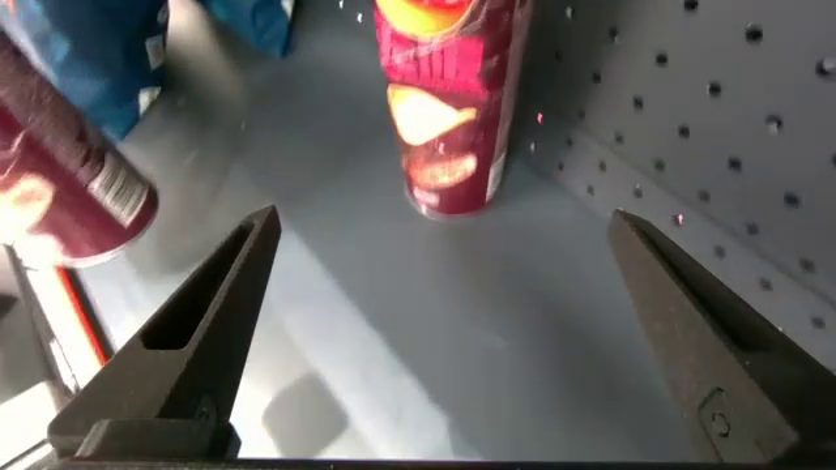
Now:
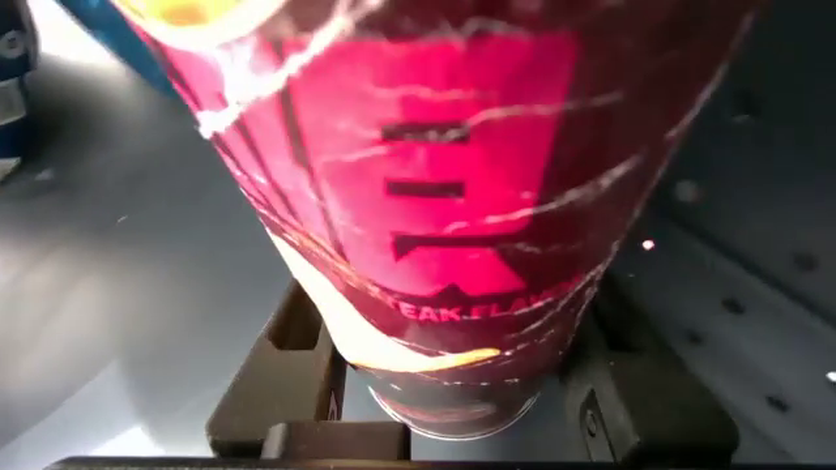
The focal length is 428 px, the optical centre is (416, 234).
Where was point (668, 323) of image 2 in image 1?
[553, 162]
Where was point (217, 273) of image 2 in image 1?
[314, 155]
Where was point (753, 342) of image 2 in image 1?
[580, 158]
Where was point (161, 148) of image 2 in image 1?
[257, 85]
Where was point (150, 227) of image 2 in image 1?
[264, 132]
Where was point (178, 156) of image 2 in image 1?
[271, 89]
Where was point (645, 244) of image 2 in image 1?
[539, 116]
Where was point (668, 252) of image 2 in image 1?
[548, 122]
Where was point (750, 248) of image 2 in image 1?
[571, 112]
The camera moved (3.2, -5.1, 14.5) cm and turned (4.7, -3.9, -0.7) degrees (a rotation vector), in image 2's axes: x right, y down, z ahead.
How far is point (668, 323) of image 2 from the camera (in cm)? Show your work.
Match in image 1: (553, 162)
Lens distortion: small
With the camera's turn undone = (553, 162) rotated by (-4.7, 3.9, 0.7) degrees = (585, 198)
Disparity in y = 198 − 323 = -125 px
Pixels from centre = 198 − 234 = -36 px
Depth = (focal length × move down − pixels from centre × move ahead) / disparity = (428 × (-5.1) − (-36) × 14.5) / (-125) = (-2182.8 − (-522)) / (-125) = -1660.8 / (-125) = 13.3 cm
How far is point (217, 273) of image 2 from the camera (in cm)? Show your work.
Match in image 1: (314, 155)
Lens distortion: small
With the camera's turn undone = (314, 155) rotated by (-4.7, 3.9, 0.7) degrees = (346, 191)
Disparity in x = 346 − 217 = 129 px
Pixels from centre = 346 − 416 = -70 px
Depth = (focal length × move right − pixels from centre × move ahead) / disparity = (428 × 3.2 − (-70) × 14.5) / 129 = (1369.6 − (-1015)) / 129 = 2384.6 / 129 = 18.5 cm
